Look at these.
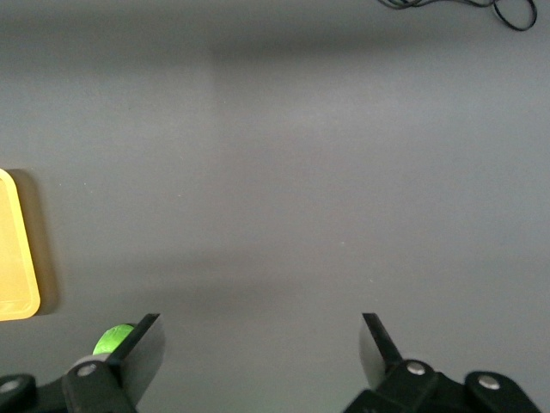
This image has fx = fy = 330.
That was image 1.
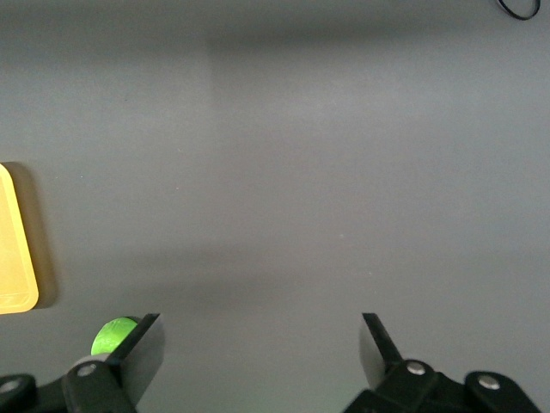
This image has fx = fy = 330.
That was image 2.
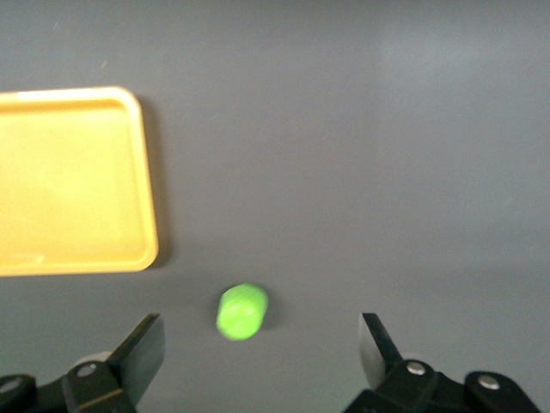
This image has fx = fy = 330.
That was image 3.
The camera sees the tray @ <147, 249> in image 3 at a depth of 49.9 centimetres.
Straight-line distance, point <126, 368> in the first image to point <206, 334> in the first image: 52.7 centimetres.
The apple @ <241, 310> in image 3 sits 47.5 centimetres from the camera.
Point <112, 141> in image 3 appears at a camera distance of 49.2 centimetres.
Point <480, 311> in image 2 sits 60.0 centimetres from the camera.
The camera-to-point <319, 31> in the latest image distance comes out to 45.7 centimetres.
